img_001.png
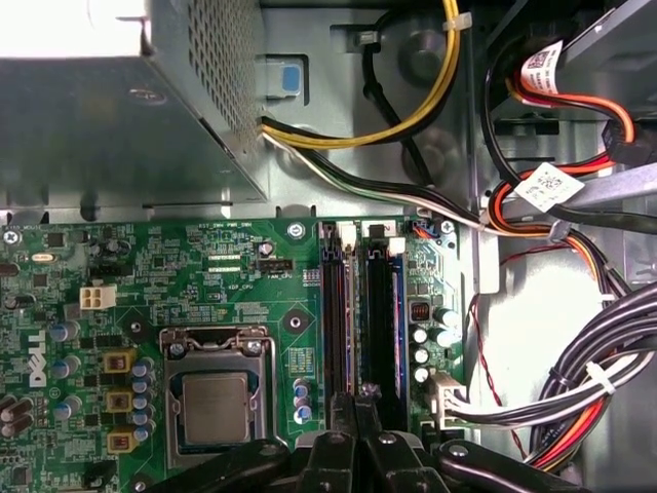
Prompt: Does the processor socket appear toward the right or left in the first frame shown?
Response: left

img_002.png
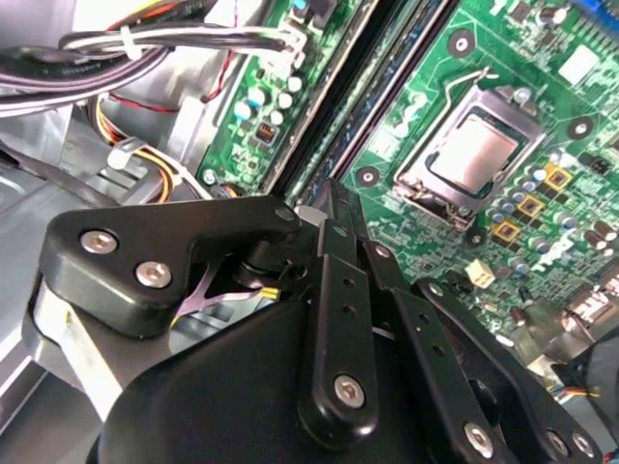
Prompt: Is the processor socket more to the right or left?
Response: right

